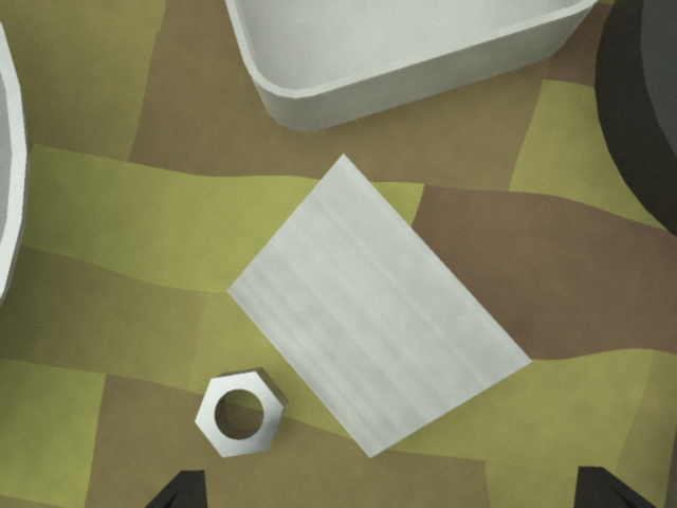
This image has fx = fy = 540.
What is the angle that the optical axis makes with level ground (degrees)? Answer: 85 degrees
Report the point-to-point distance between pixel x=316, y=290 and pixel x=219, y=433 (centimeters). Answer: 4.3 centimetres
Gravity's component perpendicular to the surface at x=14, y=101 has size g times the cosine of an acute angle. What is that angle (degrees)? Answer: 0 degrees
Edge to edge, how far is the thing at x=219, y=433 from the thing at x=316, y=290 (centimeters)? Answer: 0.6 centimetres
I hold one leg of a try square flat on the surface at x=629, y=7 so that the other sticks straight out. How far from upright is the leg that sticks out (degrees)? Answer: 90 degrees
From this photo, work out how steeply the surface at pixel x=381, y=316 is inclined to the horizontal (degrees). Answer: 37 degrees
